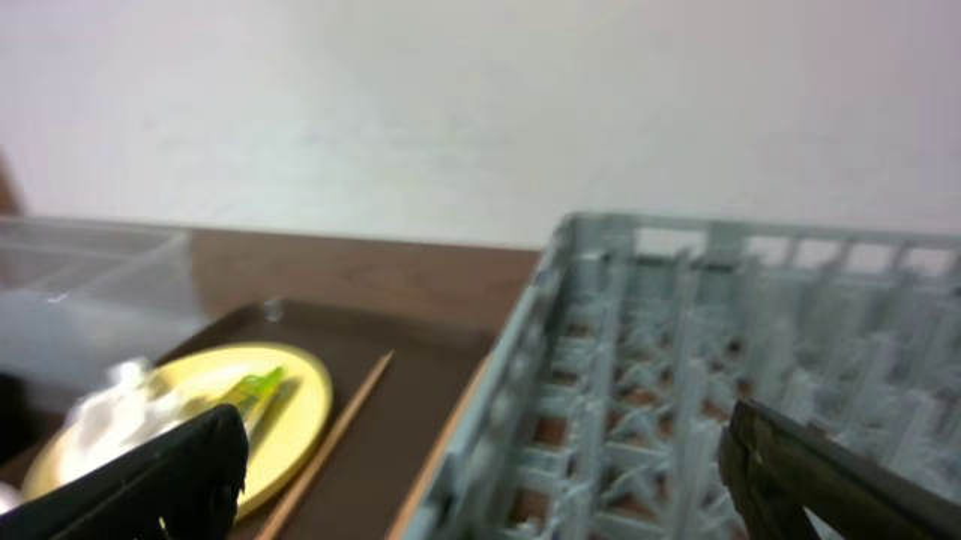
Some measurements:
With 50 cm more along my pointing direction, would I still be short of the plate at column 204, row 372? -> Nope
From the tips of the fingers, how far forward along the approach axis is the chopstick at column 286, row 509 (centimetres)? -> 13.6 cm
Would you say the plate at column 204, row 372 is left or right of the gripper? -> Left
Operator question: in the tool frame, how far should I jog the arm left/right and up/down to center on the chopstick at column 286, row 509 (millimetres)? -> 118 mm to the left, then 187 mm down
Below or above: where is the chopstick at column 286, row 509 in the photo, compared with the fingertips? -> Below
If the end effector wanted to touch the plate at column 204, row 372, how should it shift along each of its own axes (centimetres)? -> 23.2 cm to the left, then 18.1 cm down, then 26.4 cm forward
